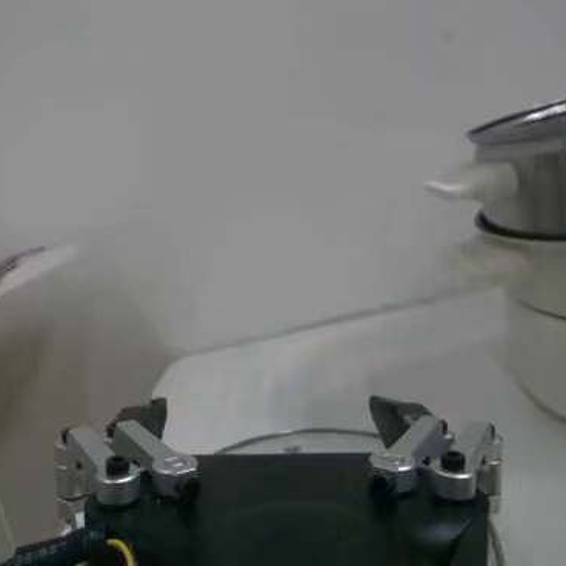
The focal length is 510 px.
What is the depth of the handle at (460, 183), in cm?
36.1
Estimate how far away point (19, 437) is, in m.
0.839
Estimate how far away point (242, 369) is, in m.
0.646
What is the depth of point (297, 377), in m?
0.576
